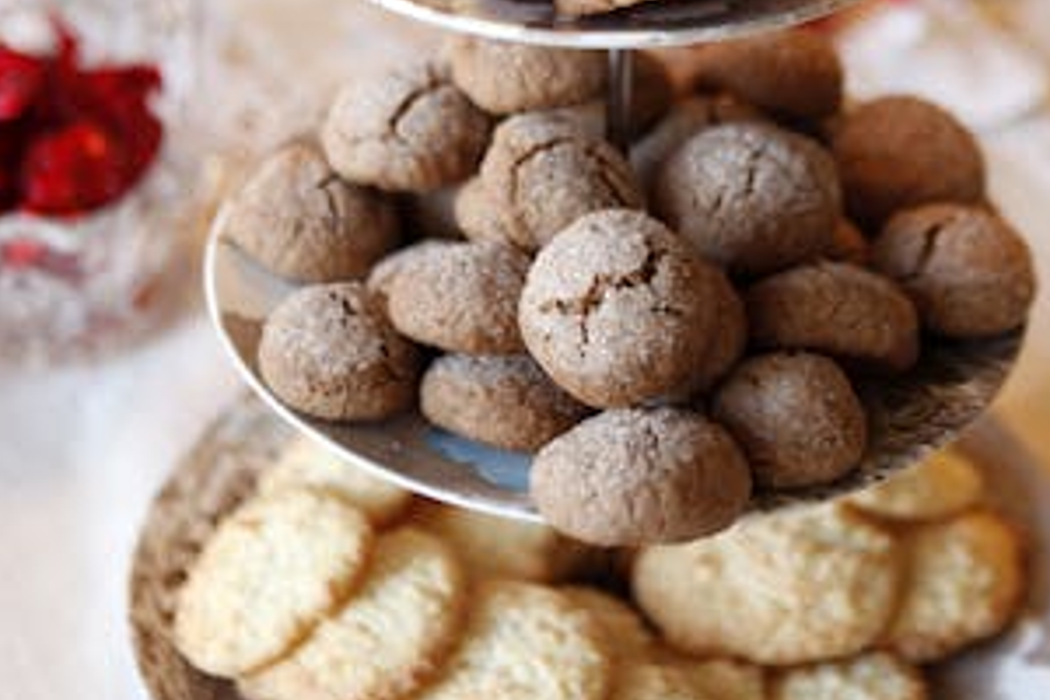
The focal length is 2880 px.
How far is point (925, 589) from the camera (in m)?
0.82
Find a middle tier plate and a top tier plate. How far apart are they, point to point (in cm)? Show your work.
Middle tier plate: at (505, 474), depth: about 73.5 cm
Top tier plate: at (533, 1), depth: about 69.4 cm
Offset in the image plane: about 11.9 cm
Depth offset = 73.5 - 69.4 = 4.1 cm
Straight-line distance = sqrt(offset in the image plane^2 + depth offset^2) = sqrt(11.9^2 + 4.1^2) = 12.6 cm
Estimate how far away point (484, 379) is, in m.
0.74
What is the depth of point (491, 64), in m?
0.79
